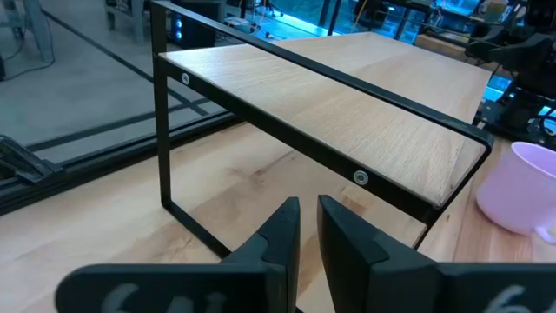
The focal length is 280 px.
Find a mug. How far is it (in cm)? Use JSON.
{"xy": [516, 194], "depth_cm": 33.4}
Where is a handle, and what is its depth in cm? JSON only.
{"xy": [543, 233], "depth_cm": 36.3}
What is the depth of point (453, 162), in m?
0.153
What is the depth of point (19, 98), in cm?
171.7
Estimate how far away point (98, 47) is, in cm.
255.1
